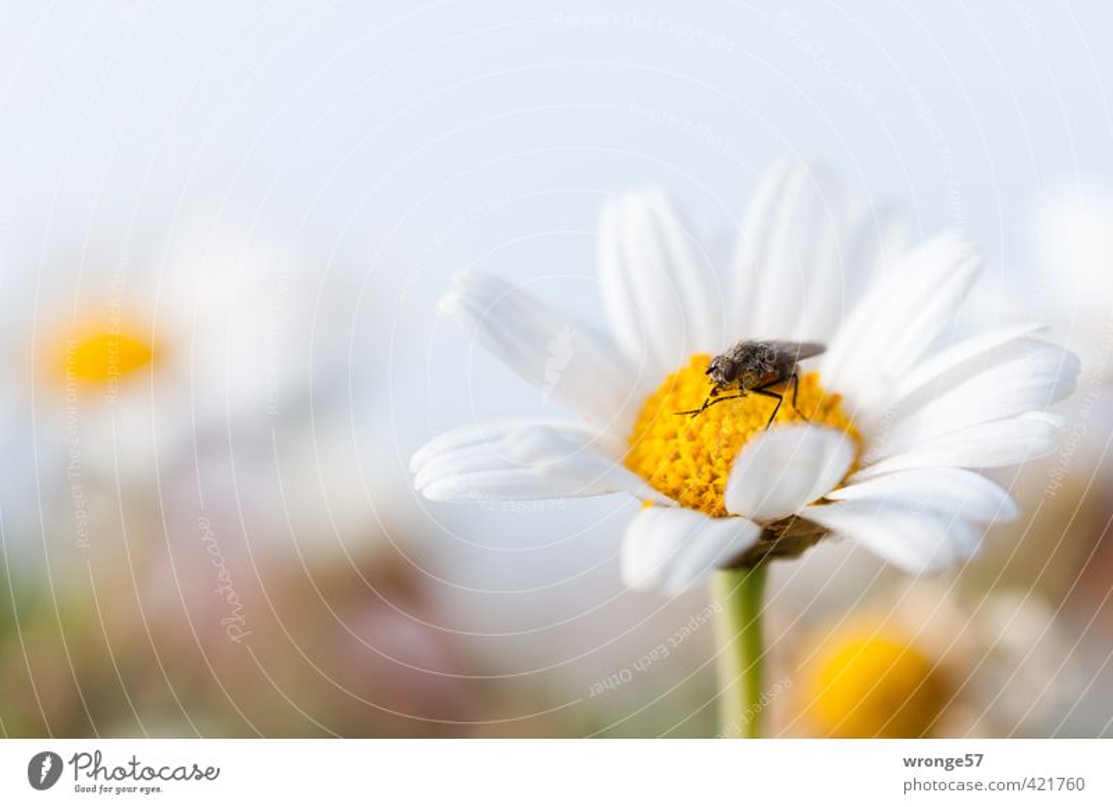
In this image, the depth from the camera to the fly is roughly ten centimetres.
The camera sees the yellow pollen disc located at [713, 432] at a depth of ten centimetres.
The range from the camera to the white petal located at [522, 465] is nine centimetres.
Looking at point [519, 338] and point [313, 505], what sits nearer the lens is point [519, 338].
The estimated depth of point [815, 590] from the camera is twelve centimetres.
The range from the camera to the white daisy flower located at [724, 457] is ten centimetres.
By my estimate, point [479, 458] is nine centimetres from the camera.
